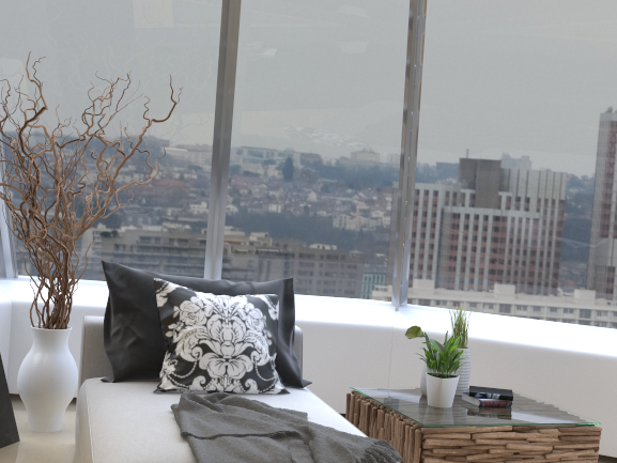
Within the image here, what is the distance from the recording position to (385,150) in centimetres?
626

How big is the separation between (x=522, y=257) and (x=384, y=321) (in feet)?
3.22

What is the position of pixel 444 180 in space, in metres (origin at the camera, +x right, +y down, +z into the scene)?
(0.89, -0.34, 6.20)

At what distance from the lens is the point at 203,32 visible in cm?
597

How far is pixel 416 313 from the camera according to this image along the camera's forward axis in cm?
624

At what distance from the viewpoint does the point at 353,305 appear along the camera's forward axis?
6.34 metres

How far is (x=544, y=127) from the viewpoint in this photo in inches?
228

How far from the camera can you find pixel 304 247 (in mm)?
6444

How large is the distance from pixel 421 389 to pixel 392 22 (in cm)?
241

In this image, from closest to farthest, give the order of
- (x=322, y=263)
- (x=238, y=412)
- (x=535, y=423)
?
(x=238, y=412)
(x=535, y=423)
(x=322, y=263)

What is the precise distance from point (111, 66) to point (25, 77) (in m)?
0.55

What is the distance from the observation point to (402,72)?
6096 mm

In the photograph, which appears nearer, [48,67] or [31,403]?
[31,403]

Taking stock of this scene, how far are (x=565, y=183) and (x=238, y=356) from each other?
2.53 metres

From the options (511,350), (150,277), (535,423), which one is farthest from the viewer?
(511,350)

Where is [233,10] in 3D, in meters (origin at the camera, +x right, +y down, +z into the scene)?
(-0.46, -1.37, 5.91)

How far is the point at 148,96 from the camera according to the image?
20.0ft

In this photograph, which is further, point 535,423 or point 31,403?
point 31,403

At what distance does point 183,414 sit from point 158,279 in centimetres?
104

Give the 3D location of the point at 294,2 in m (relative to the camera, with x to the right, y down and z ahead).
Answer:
(-0.09, -1.42, 5.93)

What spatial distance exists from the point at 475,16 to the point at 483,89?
17.6 inches

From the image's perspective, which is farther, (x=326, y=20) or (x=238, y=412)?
(x=326, y=20)

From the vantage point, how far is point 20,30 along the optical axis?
592 centimetres
